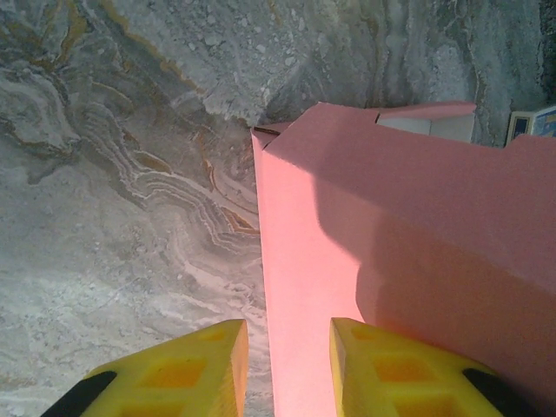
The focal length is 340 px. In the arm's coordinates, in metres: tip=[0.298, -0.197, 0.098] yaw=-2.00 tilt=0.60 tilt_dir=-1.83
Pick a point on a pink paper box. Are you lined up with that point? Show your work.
Pink paper box: at (418, 234)
Going straight down, the gripper lands at: (186, 232)
Offset right in the picture ≈ 0.014 m
Offset up in the picture ≈ 0.037 m
Picture right, in the arm's axes = (cos(yaw), sin(yaw)) = (cos(-2.00), sin(-2.00)) = (-0.416, -0.909)
Picture up, in the arm's axes = (-sin(yaw), cos(yaw)) = (0.909, -0.416)
Move = offset right * picture right + offset up * picture up = 0.014 * (-0.416, -0.909) + 0.037 * (0.909, -0.416) = (0.028, -0.028) m
New position = tip + move = (0.298, -0.197) + (0.028, -0.028) = (0.326, -0.225) m
Distance to move = sqrt(0.028^2 + (-0.028)^2) = 0.040 m
Lined up (within 0.02 m)? 0.040 >= 0.02, so no
